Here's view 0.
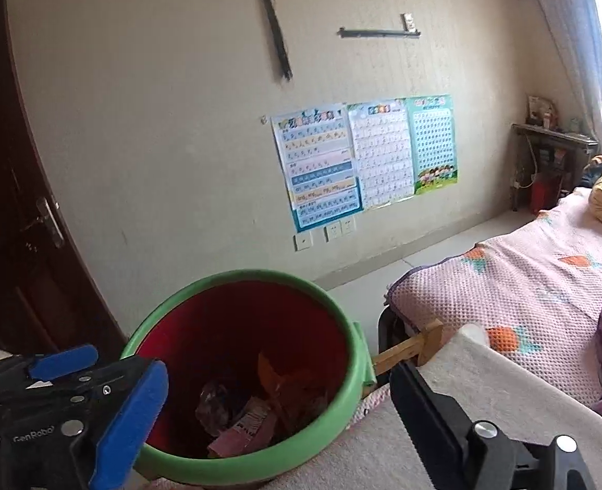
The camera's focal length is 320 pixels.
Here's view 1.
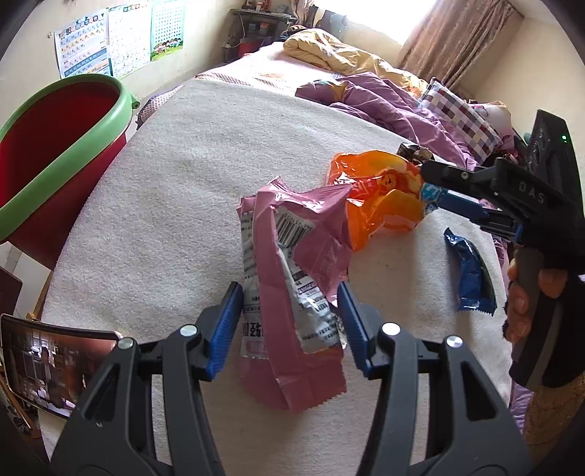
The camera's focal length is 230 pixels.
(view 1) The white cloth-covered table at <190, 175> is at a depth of 17.7 cm.
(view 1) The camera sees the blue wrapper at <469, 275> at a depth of 16.7 cm.
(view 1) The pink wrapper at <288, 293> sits 9.9 cm from the camera.
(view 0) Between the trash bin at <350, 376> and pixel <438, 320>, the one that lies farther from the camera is pixel <438, 320>.
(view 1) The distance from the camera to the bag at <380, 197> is 17.3 cm.
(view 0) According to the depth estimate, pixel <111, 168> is 113.6 cm from the camera.
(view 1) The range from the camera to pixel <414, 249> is 20.4 cm.
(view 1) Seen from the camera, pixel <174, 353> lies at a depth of 6.0 cm.
